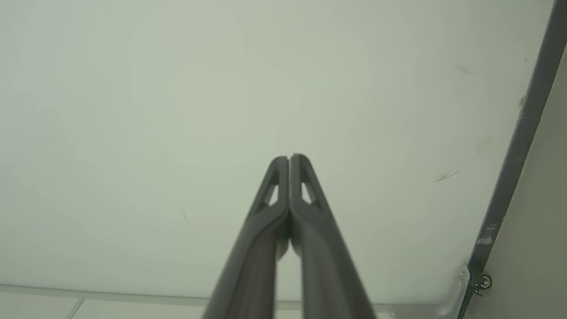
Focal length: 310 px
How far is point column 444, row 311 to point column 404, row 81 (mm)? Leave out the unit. 751
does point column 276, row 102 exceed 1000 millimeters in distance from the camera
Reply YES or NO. NO
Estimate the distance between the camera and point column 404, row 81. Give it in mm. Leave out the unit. 692
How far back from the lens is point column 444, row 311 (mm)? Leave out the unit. 974
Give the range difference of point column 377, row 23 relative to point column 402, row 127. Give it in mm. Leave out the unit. -102
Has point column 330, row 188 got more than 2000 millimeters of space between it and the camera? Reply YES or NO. NO
